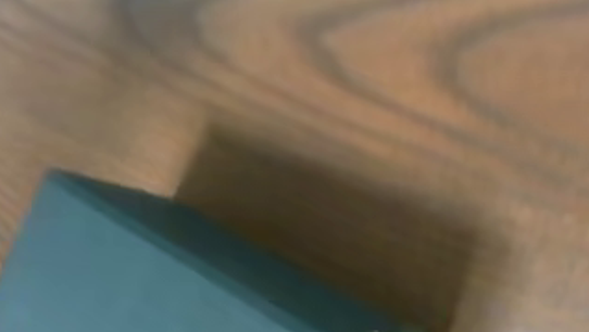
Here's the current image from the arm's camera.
Query: Could you check if the surface at (421,201) is closer to the camera than 7 inches? Answer in JSON.
Result: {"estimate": false}
Query: Compute the depth of the surface at (71,8) in camera coordinates. Use inches. Answer in JSON.
Result: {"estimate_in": 20.8}
Query: Quick one: the surface at (350,160) or the surface at (169,184), which is farther out from the camera? Answer in JSON.
Result: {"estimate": "surface at (169,184)"}
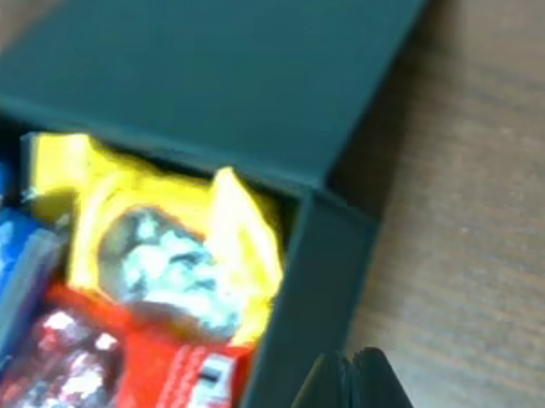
Query: Could you check if the surface at (472,274) is closer to the camera than 20 inches? Answer in JSON.
Result: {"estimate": true}
Query: Compute the depth of the surface at (348,245) in camera coordinates. Use inches. Answer in JSON.
Result: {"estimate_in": 9.8}
Query: Quick one: the surface at (184,378) or the surface at (15,128), which is farther out from the camera? Answer in JSON.
Result: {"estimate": "surface at (15,128)"}
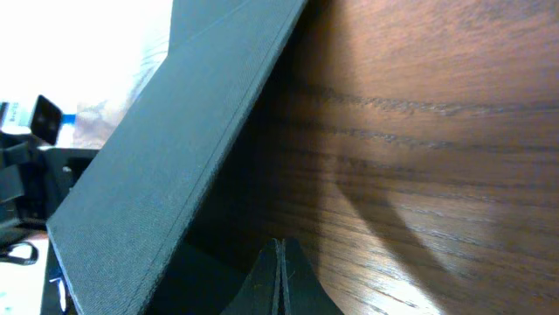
Query: Could you check if the surface at (105,90) is closer to the camera than 10 inches? Answer in JSON.
Result: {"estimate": false}
Query: Compute the depth of the surface at (392,226) in camera coordinates. Use inches. Answer in JSON.
Result: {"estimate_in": 4.1}
Query: Quick one: the surface at (250,192) or the surface at (483,94), which is farther out from the camera? Answer in JSON.
Result: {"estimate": "surface at (250,192)"}
